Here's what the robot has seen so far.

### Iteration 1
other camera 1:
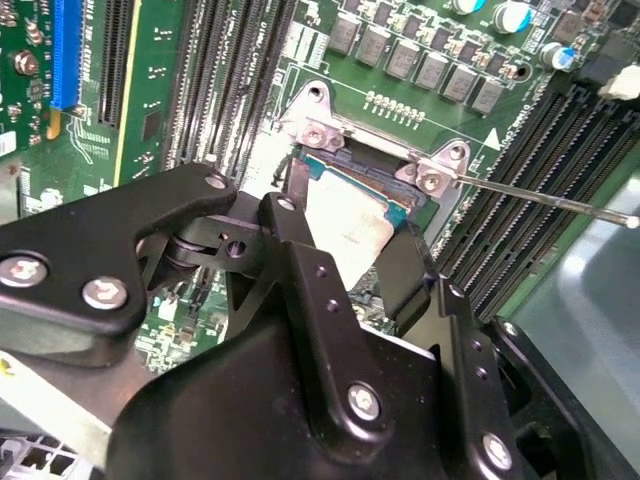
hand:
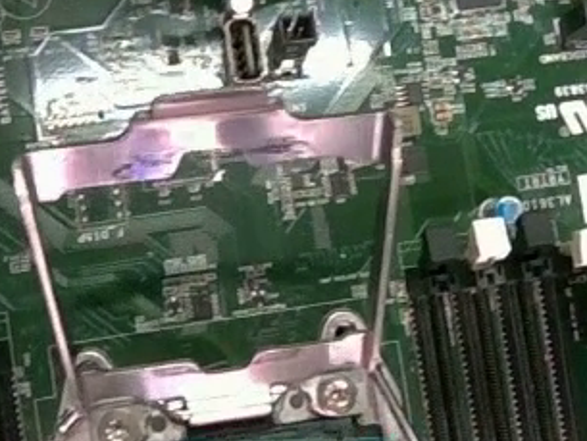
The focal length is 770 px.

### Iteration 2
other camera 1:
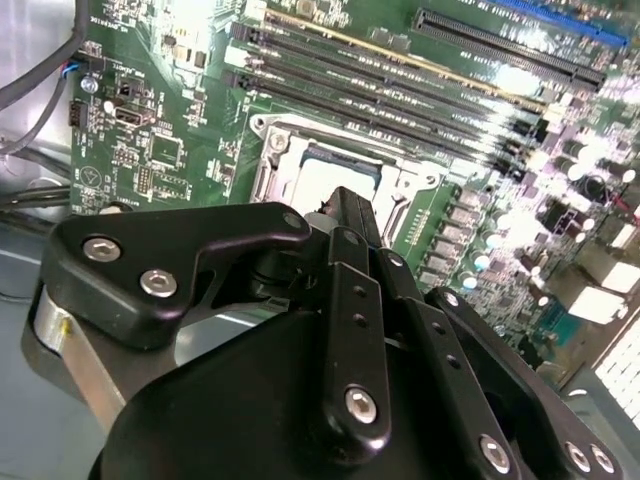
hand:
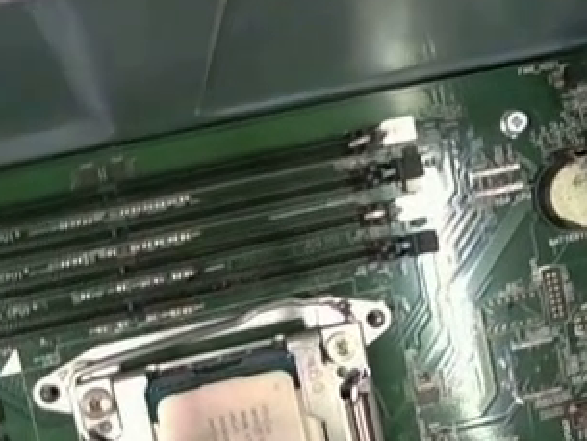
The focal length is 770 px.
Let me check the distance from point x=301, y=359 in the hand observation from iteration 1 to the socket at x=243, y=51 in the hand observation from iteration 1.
6.6 cm.
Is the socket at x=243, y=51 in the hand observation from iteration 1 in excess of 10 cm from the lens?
Yes.
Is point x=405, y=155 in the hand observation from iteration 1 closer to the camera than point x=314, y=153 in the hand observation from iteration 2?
Yes.
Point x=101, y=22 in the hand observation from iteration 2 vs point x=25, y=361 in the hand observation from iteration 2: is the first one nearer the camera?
Yes.
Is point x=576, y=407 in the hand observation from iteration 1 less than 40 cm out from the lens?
Yes.
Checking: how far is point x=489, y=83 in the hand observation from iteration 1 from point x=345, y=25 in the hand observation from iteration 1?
3.6 cm.
